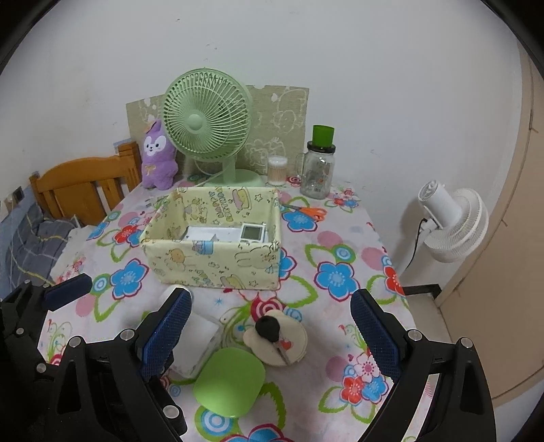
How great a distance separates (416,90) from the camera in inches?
16.75

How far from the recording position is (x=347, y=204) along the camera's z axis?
1.716ft

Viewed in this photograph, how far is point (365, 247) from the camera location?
0.396 m

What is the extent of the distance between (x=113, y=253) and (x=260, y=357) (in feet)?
1.206

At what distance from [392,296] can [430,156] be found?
597mm

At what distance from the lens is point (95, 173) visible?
598 mm

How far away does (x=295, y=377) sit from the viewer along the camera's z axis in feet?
0.686

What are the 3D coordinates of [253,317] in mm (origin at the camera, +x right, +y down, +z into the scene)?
(-23, 119, 278)

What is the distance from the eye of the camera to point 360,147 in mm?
581

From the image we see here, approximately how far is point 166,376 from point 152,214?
0.391m

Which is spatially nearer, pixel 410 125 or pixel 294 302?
pixel 294 302

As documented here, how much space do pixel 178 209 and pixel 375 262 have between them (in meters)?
0.390

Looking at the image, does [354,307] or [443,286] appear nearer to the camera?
[354,307]

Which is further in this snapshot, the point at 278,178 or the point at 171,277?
the point at 278,178

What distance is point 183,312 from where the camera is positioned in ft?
0.329

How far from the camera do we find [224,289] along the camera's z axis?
31.2 cm

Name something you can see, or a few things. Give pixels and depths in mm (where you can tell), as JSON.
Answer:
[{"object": "green rounded case", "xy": [230, 377], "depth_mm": 202}, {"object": "white fan", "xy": [452, 224]}, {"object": "yellow fabric basket", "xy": [218, 269], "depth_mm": 274}, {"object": "black knob", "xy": [275, 337], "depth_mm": 241}]

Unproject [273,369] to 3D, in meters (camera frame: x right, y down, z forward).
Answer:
(0.004, 0.168, 0.218)
